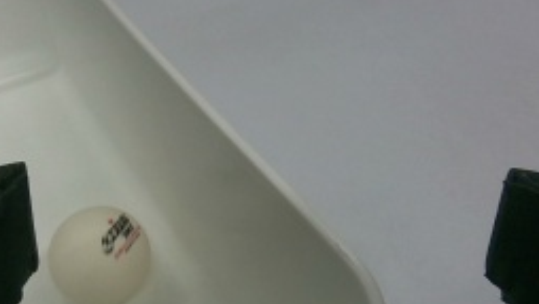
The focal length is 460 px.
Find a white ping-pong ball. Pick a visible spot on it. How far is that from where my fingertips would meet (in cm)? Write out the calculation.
Where the fingertips would meet: at (257, 196), depth ≈ 11.4 cm
White ping-pong ball: at (98, 258), depth ≈ 17.1 cm
Forward = object depth - fingertip depth = 17.1 - 11.4 = 5.7 cm
Right of the fingertips ≈ -5.4 cm
Down from the fingertips ≈ 2.7 cm
Total distance = √(forward² + right² + down²) = √(5.7² + (-5.4)² + 2.7²) = 8.3 cm
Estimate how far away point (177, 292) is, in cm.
20.1
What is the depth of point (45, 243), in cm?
21.4
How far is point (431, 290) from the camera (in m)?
0.207
